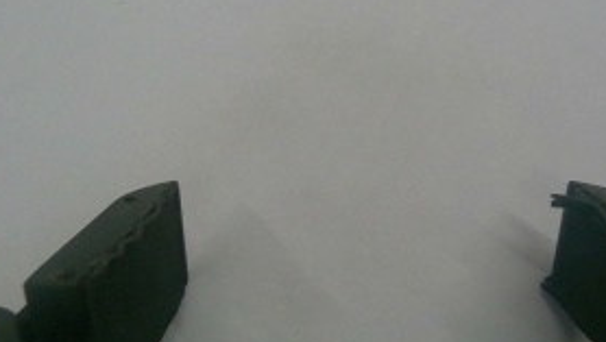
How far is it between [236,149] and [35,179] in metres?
0.051

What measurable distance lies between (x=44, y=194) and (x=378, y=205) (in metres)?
0.082

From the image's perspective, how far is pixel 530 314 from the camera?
0.103 m

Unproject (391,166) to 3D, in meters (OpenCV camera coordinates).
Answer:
(0.022, -0.001, 0.118)

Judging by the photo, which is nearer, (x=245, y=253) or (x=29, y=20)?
(x=245, y=253)

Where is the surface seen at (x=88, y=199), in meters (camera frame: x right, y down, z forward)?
(-0.052, 0.007, 0.119)

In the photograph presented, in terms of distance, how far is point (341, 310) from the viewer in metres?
0.104

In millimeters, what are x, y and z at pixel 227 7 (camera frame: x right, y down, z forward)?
(-23, -51, 149)

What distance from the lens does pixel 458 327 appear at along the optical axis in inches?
3.99

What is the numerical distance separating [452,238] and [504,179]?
0.069ft

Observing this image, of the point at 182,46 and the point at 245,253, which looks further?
the point at 182,46

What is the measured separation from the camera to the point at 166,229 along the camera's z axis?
0.273 ft

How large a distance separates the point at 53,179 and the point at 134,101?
1.14 inches

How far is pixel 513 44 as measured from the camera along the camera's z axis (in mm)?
136

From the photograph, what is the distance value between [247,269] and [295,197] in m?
0.021

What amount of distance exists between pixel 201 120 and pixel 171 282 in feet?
0.178

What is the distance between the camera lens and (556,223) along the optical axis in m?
0.112

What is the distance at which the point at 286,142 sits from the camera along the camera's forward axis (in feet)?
0.407

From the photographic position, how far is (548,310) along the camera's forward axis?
0.338ft

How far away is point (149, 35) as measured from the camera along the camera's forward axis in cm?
14.5
